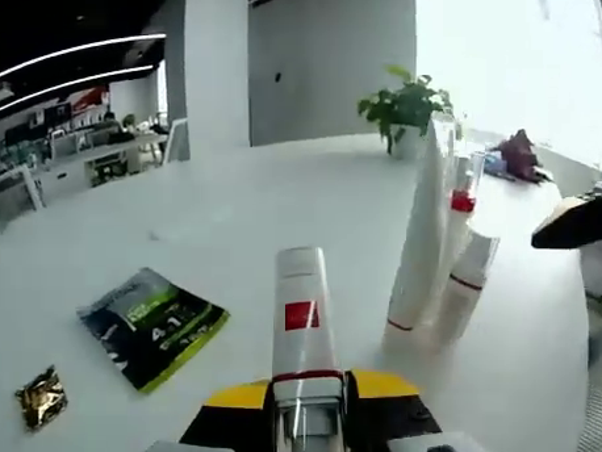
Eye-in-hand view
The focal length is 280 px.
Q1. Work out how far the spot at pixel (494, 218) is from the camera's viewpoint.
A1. about 0.480 m

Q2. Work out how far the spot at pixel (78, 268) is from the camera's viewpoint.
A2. about 0.323 m

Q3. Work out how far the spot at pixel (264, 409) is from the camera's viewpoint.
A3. about 0.077 m

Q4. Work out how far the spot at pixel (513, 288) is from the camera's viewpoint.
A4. about 0.276 m

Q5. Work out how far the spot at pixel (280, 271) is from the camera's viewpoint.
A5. about 0.140 m

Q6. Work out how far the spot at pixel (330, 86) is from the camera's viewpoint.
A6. about 2.697 m

